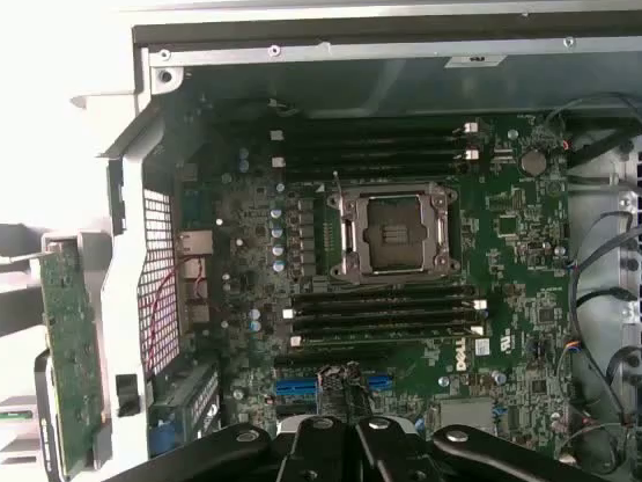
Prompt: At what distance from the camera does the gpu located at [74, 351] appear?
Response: About 31.8 centimetres.

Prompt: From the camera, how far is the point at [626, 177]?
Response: About 38.4 centimetres.

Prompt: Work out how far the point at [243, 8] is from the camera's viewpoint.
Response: About 36.6 centimetres.

